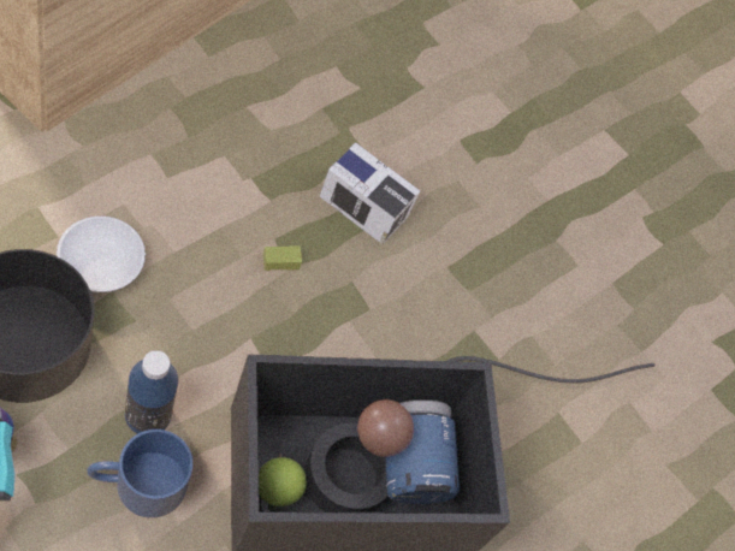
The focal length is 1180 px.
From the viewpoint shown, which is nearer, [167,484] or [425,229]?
[167,484]

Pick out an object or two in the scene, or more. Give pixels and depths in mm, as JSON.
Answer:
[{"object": "bottle", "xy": [150, 394], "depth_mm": 1381}, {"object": "mug", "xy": [149, 473], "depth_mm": 1460}, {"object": "bowl", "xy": [102, 252], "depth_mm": 1589}, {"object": "block", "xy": [282, 258], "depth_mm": 1624}]

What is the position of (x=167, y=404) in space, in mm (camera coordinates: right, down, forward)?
(-239, 155, 1414)

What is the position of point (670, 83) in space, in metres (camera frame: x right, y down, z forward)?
(0.506, -0.320, 1.970)

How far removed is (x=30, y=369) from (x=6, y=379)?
87 mm

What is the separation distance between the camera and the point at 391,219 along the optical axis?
1.640m

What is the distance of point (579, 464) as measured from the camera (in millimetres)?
1599

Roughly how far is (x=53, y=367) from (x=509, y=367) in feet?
2.029

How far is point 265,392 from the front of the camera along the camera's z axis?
4.804ft

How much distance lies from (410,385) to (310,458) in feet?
0.504

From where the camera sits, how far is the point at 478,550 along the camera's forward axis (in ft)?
4.775

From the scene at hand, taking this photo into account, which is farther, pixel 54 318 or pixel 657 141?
pixel 657 141

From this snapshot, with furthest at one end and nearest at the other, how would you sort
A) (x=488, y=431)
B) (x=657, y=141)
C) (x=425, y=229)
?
1. (x=657, y=141)
2. (x=425, y=229)
3. (x=488, y=431)

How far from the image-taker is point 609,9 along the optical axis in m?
2.021

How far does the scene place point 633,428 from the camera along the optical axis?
64.71 inches

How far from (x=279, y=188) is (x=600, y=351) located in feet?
1.700

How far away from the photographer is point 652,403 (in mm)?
1670

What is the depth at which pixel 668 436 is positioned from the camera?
165.0cm
